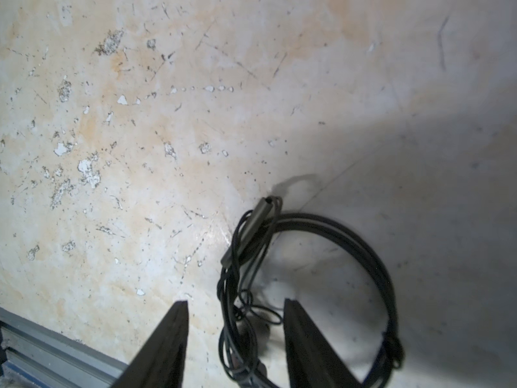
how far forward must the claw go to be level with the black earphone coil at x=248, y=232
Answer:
2.1 cm in the pointing direction.
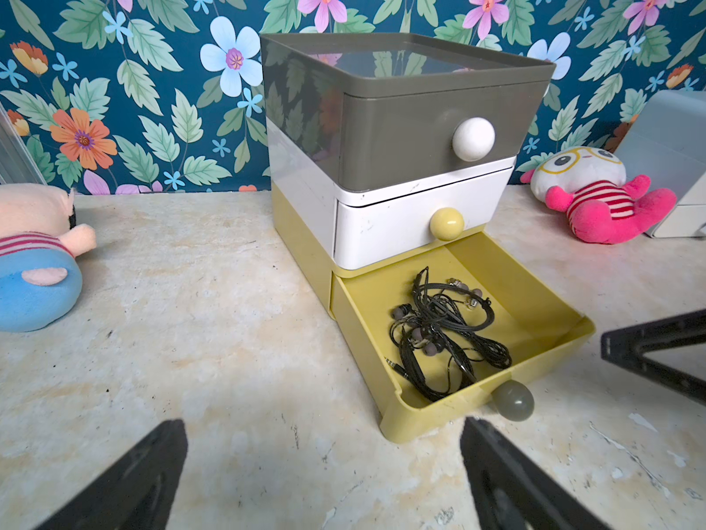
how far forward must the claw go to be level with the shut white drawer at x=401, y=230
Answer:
18.9 cm in the pointing direction.
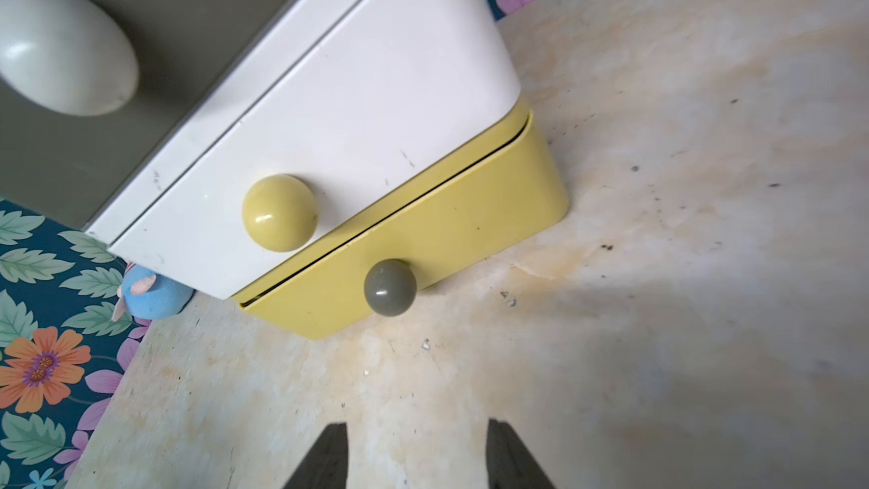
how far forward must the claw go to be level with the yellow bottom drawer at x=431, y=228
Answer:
8.9 cm in the pointing direction.
